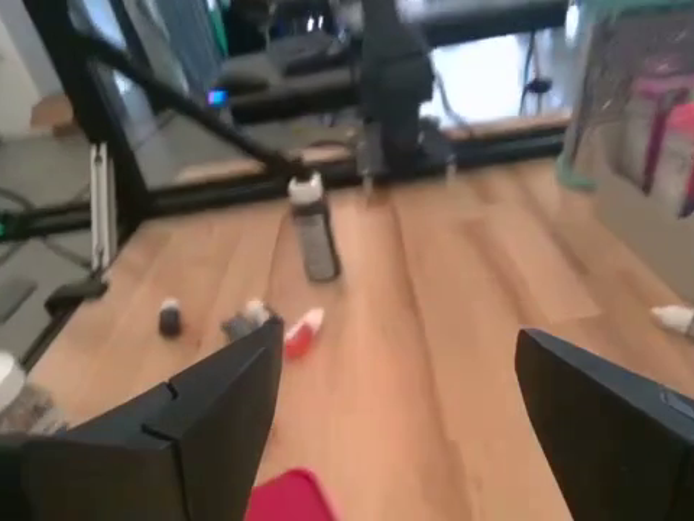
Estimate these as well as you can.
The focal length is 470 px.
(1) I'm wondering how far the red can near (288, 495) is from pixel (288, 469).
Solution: My estimate is 0.7 inches.
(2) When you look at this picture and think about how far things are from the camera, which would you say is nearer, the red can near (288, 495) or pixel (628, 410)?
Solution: Pixel (628, 410) is closer.
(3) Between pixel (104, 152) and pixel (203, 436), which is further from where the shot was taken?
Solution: It's pixel (104, 152).
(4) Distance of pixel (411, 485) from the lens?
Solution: It's about 10.1 inches away.
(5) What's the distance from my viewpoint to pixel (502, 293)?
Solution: I'd say 15.1 inches.
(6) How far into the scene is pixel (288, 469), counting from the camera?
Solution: About 11.0 inches.
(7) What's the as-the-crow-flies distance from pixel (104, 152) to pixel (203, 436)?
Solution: approx 23.8 inches
